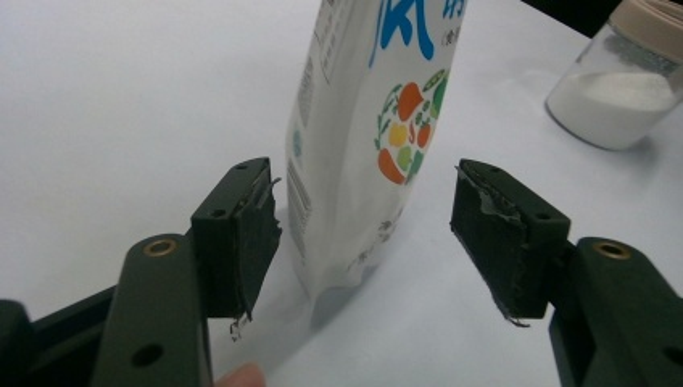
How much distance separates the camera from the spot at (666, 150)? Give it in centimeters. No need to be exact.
31

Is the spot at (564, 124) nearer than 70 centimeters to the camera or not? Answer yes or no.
yes

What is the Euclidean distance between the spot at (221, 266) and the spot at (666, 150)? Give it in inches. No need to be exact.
16

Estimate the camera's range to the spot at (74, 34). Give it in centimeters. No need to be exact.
21

